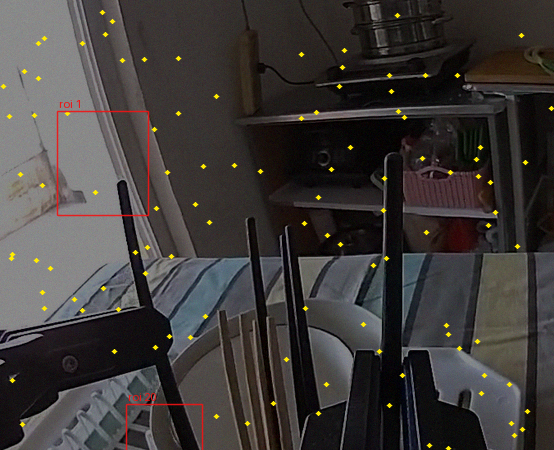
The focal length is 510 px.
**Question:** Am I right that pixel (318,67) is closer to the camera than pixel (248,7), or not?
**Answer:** no

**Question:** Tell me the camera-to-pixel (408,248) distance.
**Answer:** approximately 1.56 m

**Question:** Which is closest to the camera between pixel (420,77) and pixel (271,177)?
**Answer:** pixel (420,77)

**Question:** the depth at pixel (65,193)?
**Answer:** approximately 3.68 m

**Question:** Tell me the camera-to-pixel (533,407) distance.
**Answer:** approximately 0.29 m

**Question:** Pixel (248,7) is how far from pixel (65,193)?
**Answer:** approximately 2.82 m

